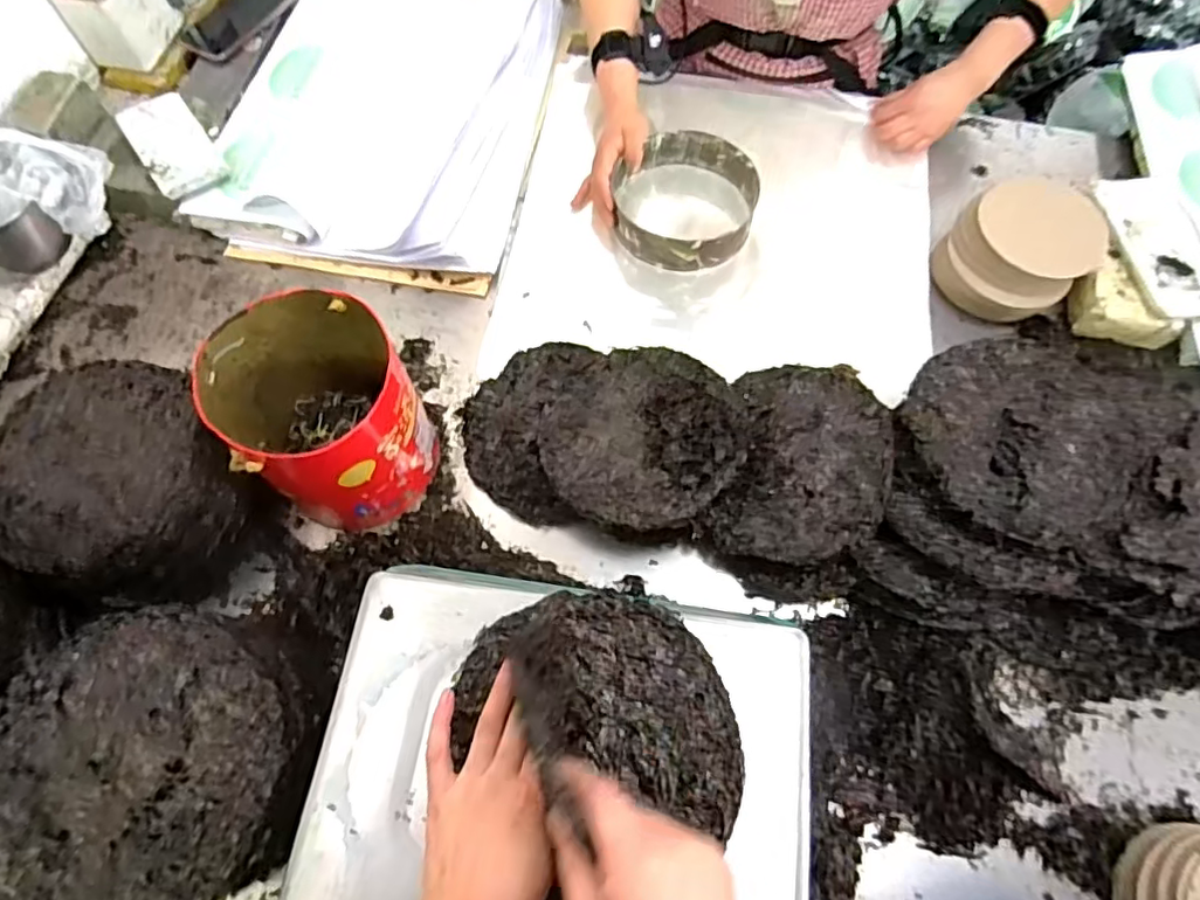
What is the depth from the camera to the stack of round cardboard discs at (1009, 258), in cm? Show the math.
Opposite edges: (952, 305), (1085, 193)
Actual span parallel to the image plane: about 20.2 cm
Apparent span = sqrt((1085 - 952)^2 + (305 - 193)^2) = 174 px
Focal length: about 680 px
Depth = focal length * actual span / apparent span = 680 * 20.2 / 174 = 78.9 cm
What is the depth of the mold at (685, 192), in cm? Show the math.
Opposite edges: (611, 191), (760, 191)
Actual span parallel to the image plane: about 18.4 cm
Apparent span = 760 - 611 = 149 px
Depth = focal length * actual span / apparent span = 680 * 18.4 / 149 = 84.0 cm
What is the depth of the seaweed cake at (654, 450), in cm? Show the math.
Opposite edges: (538, 442), (745, 442)
Actual span parallel to the image plane: about 20.3 cm
Apparent span = 745 - 538 = 207 px
Depth = focal length * actual span / apparent span = 680 * 20.3 / 207 = 66.7 cm
